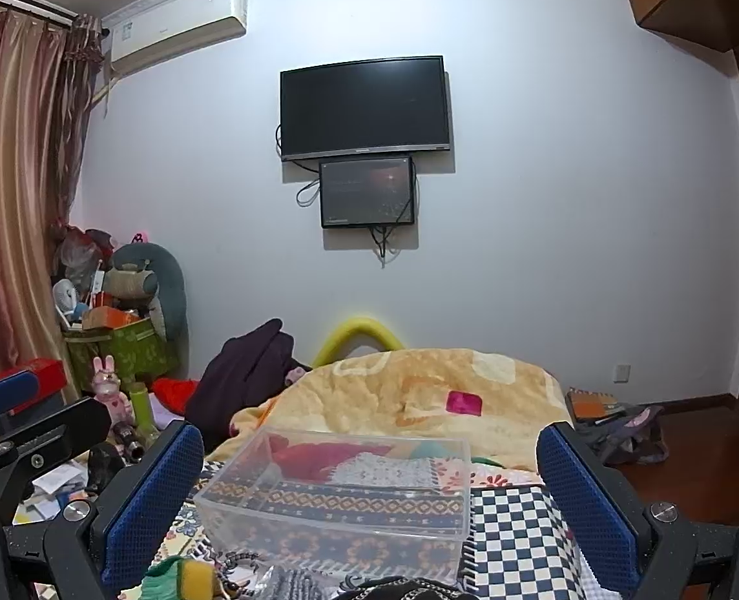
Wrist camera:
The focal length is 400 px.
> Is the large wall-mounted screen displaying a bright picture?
No, the large screen is dark.
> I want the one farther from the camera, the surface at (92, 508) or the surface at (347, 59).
The surface at (347, 59)
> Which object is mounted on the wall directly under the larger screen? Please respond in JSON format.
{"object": "a smaller dark screen", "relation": "under", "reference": "the larger screen"}
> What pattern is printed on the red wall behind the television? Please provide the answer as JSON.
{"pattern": null, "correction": "The wall behind the television is plain white, not red, and has no printed pattern."}
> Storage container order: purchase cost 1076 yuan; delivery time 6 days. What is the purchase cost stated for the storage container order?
1076 yuan
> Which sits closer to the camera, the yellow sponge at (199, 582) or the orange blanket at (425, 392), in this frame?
The yellow sponge
